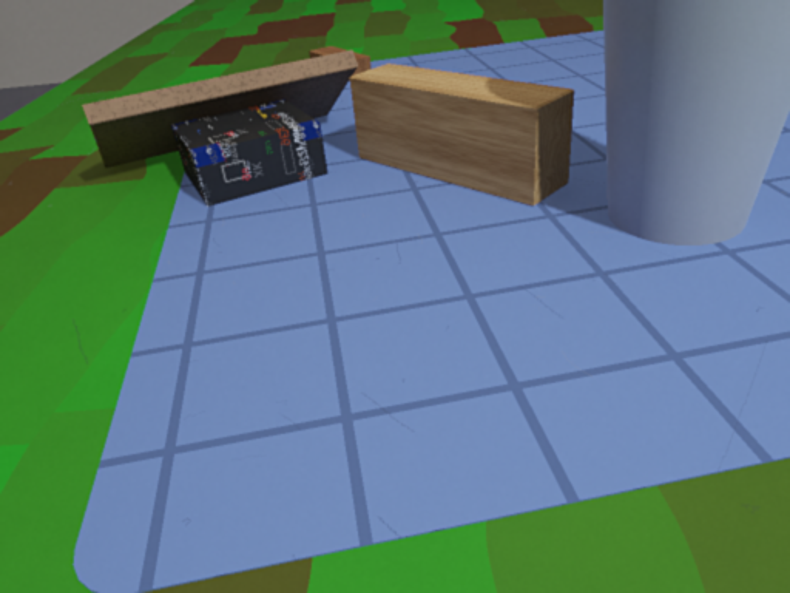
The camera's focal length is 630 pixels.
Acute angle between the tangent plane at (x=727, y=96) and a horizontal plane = 84°
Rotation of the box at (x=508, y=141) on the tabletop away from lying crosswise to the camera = 44°
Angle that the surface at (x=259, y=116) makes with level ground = 0°
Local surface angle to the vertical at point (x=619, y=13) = 6°
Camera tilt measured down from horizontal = 33°
